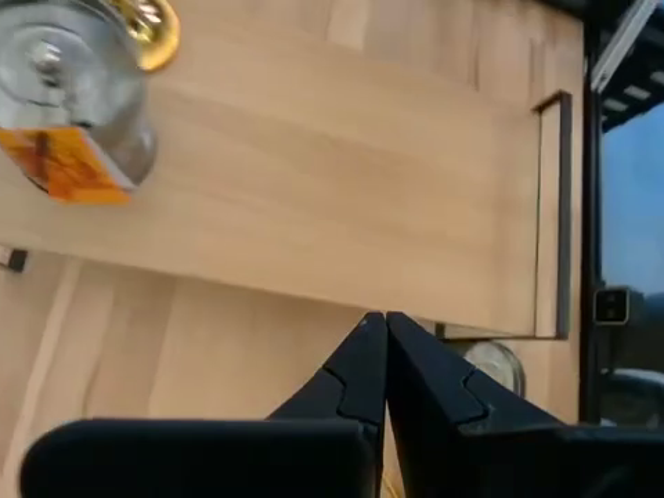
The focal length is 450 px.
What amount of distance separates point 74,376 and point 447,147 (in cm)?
35.9

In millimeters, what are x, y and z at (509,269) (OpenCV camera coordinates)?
(141, 16, 351)

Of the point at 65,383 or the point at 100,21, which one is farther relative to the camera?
the point at 65,383

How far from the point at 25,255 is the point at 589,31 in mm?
773

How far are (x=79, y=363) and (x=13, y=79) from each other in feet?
0.86

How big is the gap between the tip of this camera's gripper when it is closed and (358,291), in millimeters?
200

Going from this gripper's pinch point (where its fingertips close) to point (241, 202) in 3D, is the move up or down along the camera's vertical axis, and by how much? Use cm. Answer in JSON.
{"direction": "up", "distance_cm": 5.1}

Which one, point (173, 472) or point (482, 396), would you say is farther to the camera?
point (482, 396)

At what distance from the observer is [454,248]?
0.34 meters

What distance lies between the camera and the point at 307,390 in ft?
0.22

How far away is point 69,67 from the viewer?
0.20 meters

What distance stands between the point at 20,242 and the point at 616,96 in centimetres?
79.3

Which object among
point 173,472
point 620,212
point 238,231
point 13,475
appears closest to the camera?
point 173,472

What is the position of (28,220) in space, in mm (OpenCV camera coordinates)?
(-173, -16, 257)

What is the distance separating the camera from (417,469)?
2.95 inches

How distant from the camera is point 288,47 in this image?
328mm

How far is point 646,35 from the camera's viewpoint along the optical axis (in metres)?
0.67

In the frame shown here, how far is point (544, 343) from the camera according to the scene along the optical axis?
1.726 feet

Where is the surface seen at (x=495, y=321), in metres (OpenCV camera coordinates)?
(0.125, 0.056, 0.339)

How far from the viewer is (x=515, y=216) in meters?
0.36

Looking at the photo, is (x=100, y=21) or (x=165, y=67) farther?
(x=165, y=67)

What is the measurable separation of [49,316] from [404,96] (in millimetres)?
343

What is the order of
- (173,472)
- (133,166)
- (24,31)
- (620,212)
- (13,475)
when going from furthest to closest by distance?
(620,212) → (13,475) → (133,166) → (24,31) → (173,472)

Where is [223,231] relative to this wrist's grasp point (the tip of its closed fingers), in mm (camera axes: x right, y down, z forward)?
(-82, -31, 182)

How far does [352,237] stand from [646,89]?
0.69 metres

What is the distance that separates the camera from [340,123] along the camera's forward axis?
32.9 centimetres

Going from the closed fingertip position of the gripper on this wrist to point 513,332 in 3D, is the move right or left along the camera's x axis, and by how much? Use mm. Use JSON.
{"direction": "right", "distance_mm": 129}
